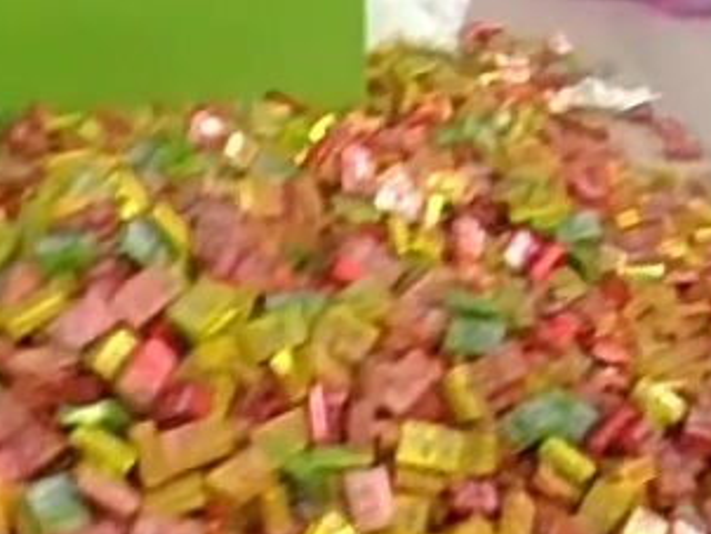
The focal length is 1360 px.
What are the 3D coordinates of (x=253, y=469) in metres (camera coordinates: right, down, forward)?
(-0.040, 0.080, 0.539)

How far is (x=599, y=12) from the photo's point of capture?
1.37 meters

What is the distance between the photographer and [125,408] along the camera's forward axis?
55.1cm

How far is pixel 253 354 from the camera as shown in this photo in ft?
1.94

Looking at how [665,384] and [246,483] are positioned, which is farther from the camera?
[665,384]

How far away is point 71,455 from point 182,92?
48.2 cm

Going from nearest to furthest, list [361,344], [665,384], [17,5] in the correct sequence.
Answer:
[361,344] → [665,384] → [17,5]

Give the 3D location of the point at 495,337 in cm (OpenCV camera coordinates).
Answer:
(6.5, 3.3, 63.0)

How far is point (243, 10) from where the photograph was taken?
95.7 centimetres

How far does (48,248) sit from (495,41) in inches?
26.58

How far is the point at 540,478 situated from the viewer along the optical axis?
1.982ft

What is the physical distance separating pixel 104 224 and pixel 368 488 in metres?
0.17

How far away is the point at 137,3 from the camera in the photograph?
3.167 ft

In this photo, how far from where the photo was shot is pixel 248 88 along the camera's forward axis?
38.19 inches

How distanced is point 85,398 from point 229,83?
17.88 inches

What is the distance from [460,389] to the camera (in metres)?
0.61

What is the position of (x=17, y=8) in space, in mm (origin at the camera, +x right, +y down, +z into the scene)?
(-235, -181, 968)

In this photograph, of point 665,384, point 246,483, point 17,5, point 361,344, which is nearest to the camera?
point 246,483

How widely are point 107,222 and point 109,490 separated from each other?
0.450 ft

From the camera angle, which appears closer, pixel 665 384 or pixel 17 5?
pixel 665 384

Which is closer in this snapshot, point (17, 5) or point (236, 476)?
point (236, 476)

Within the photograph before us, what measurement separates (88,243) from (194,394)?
0.294 feet

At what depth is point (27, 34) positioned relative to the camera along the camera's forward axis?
0.97m
